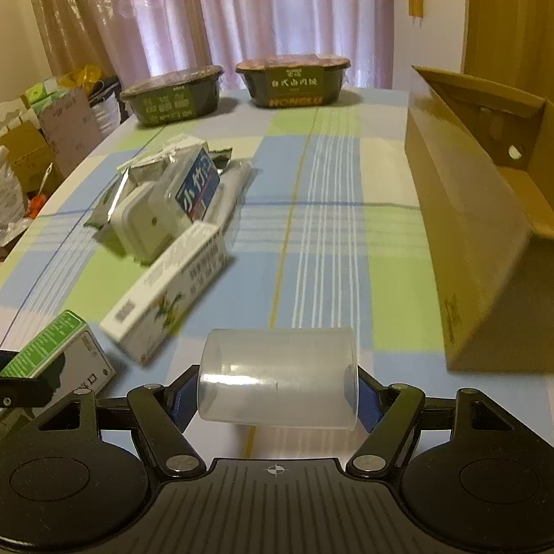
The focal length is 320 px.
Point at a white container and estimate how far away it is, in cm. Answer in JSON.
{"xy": [272, 377], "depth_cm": 12.3}
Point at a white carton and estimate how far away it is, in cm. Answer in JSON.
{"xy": [144, 316], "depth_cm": 21.7}
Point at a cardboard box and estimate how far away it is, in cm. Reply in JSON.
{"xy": [540, 191], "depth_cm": 32.2}
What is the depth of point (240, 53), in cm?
119.6
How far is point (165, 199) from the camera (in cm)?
26.0
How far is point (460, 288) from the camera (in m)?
0.187
